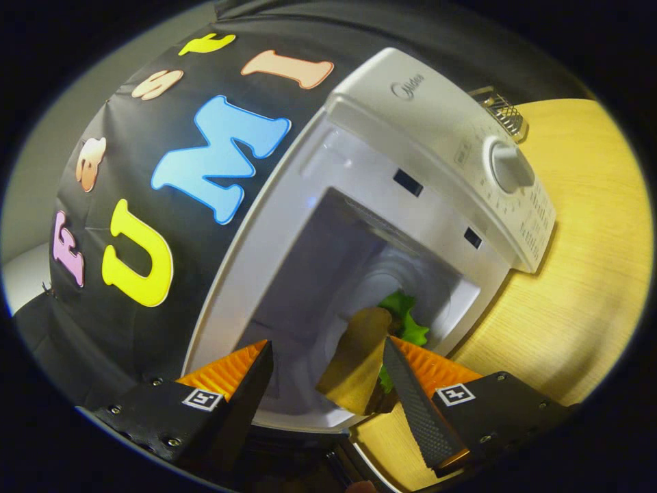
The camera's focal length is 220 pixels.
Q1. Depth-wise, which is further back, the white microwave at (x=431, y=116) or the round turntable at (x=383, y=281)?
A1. round turntable

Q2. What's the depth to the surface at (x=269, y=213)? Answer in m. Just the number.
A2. 0.119

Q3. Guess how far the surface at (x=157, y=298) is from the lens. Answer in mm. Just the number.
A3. 494

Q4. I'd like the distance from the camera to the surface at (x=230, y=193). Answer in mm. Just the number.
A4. 494

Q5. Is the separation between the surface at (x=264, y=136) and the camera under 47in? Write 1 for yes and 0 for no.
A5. 1

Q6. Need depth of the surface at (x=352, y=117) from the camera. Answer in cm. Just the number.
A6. 10.1

